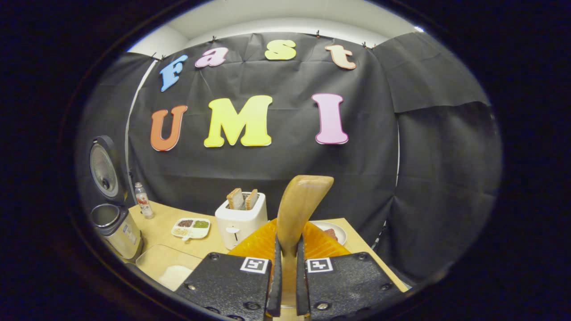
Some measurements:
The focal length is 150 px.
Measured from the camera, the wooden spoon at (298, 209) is 8.9 cm away.
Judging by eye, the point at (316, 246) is 8.6 cm from the camera.
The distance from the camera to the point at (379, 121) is 64.8 cm.
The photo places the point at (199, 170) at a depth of 65.2 cm.
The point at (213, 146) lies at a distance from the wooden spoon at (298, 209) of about 70.3 cm.
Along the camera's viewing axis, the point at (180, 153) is 62.5 cm out.
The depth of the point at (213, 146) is 66.1 cm.
